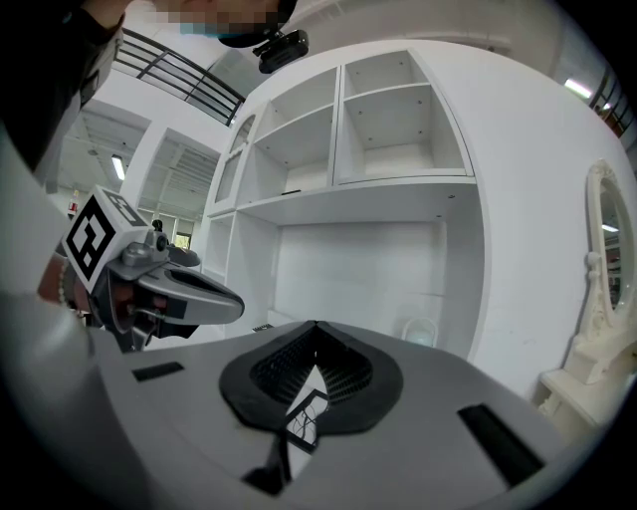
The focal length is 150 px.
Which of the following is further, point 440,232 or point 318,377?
point 440,232

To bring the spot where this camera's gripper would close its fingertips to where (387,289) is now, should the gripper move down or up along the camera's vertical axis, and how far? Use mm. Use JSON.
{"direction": "down", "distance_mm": 75}

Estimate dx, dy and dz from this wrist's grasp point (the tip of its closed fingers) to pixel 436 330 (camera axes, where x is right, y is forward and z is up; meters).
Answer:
(0.289, 0.175, -0.136)

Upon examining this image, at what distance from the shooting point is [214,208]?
0.623 m

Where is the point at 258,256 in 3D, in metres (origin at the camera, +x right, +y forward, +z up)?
(-0.264, 0.631, -0.022)

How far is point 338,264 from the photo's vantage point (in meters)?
0.572

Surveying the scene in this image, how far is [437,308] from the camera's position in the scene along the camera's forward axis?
1.256ft

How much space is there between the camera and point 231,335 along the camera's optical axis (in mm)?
515

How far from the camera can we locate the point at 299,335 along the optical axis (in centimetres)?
8.5

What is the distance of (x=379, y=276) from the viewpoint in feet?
1.613

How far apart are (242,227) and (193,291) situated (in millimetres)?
496

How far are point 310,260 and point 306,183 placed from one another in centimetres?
36.3

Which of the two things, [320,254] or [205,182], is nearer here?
[320,254]

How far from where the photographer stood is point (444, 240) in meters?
0.388

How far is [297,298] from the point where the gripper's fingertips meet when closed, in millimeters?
575

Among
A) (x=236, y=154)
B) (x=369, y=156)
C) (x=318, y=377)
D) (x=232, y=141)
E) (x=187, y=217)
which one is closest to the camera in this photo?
(x=318, y=377)

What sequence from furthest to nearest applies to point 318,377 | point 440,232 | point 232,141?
point 232,141, point 440,232, point 318,377

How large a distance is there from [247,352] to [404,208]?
0.425m

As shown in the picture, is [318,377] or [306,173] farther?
[306,173]

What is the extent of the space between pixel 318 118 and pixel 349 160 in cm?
22.8

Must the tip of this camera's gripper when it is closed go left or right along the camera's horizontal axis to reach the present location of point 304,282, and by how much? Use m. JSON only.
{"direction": "left", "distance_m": 0.056}

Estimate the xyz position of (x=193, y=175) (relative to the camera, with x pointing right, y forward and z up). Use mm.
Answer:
(-2745, 2530, 1665)

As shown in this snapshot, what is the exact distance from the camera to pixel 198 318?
0.110 m

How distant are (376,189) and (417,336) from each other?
13.62 inches

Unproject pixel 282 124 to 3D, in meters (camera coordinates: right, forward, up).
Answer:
(-0.200, 0.669, 0.702)

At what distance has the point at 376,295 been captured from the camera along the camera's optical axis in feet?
1.603

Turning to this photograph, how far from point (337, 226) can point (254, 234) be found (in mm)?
351
